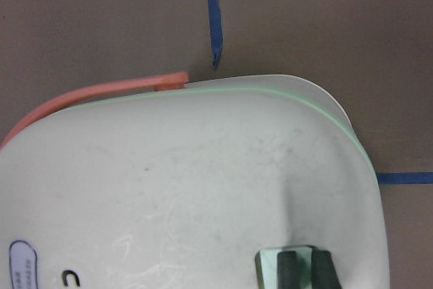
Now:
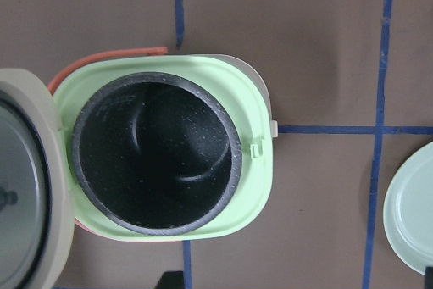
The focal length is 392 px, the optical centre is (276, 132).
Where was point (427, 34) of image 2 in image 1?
out of view
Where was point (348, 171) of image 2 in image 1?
out of view
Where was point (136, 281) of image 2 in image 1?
out of view
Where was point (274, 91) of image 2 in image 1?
[358, 124]
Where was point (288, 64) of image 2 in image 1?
[379, 83]
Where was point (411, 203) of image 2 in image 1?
out of view
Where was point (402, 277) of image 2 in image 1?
out of view
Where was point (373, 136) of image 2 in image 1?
out of view
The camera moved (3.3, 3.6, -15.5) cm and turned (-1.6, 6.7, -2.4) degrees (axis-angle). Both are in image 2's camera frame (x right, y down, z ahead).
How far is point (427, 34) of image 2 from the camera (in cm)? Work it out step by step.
Match in image 1: out of view, so can't triangulate
Depth ≈ 46.2 cm
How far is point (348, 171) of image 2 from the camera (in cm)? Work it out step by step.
Match in image 1: out of view, so can't triangulate
Depth ≈ 50.3 cm
